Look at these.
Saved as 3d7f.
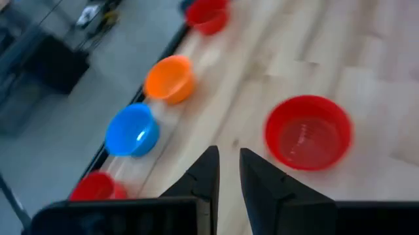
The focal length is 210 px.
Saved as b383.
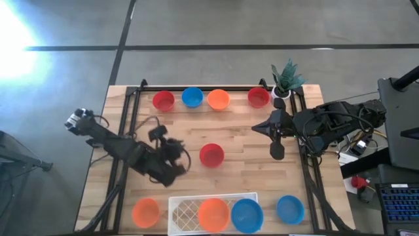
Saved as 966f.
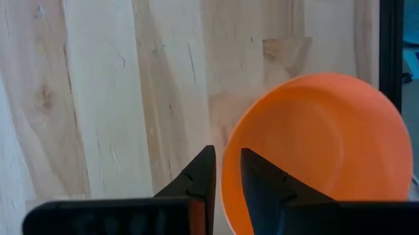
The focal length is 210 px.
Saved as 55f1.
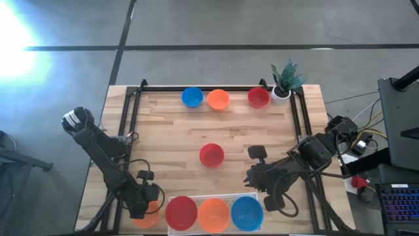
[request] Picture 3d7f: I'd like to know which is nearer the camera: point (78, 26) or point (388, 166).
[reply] point (388, 166)
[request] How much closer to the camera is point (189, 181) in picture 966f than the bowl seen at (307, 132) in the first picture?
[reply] 27.3 cm
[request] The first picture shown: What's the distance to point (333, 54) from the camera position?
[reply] approx. 39.2 cm
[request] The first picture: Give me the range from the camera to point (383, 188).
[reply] approx. 27.4 cm
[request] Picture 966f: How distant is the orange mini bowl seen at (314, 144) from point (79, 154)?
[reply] approx. 17.4 cm
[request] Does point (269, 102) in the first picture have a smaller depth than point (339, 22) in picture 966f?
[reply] no
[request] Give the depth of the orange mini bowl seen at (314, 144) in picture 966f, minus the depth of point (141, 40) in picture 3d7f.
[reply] -224.1 cm
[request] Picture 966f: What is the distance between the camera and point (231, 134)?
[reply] approx. 15.9 cm
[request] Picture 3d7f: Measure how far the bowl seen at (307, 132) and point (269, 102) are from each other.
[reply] approx. 9.0 cm
